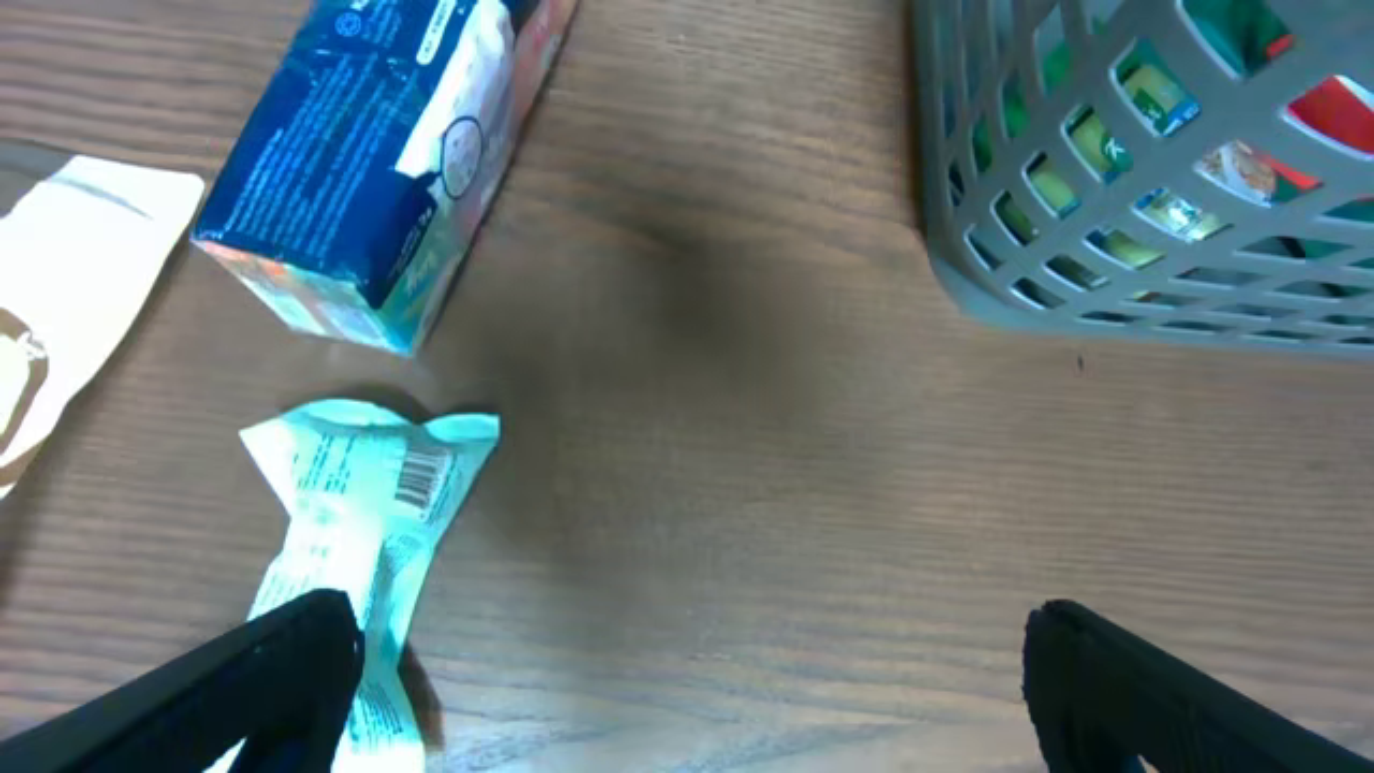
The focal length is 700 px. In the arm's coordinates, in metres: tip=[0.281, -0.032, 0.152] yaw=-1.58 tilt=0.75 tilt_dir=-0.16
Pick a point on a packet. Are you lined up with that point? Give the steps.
Packet: pixel (370, 475)
Spot straight below the gripper: (622, 608)
Error right in the picture ~ -0.081 m
Error up in the picture ~ 0.039 m
Picture right, in the arm's axes = (cos(yaw), sin(yaw)) = (cos(-1.58), sin(-1.58)) = (-0.009, -1.000)
Picture up, in the arm's axes = (-sin(yaw), cos(yaw)) = (1.000, -0.009)
Move = error right * picture right + error up * picture up = -0.081 * (-0.009, -1.000) + 0.039 * (1.000, -0.009) = (0.040, 0.081) m
Goal = tip + move = (0.281, -0.032) + (0.040, 0.081) = (0.321, 0.049) m
Length of the move = sqrt(0.040**2 + 0.081**2) = 0.090 m
Lined up (within 0.02 m)? 0.090 >= 0.02, so no
